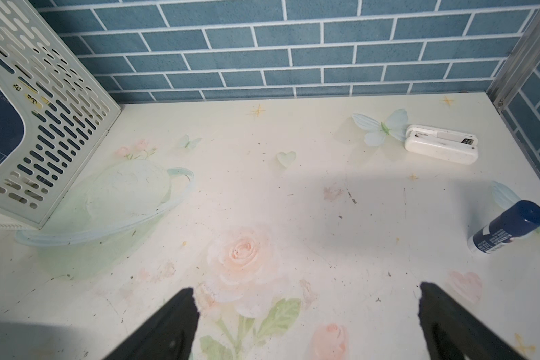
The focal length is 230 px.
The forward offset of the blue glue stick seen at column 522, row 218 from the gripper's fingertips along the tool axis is 118 millimeters.
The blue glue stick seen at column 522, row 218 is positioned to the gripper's right.
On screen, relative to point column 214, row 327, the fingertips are higher.
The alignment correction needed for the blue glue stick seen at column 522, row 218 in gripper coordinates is 216 millimeters right and 56 millimeters down.
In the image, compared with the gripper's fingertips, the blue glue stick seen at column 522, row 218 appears higher.
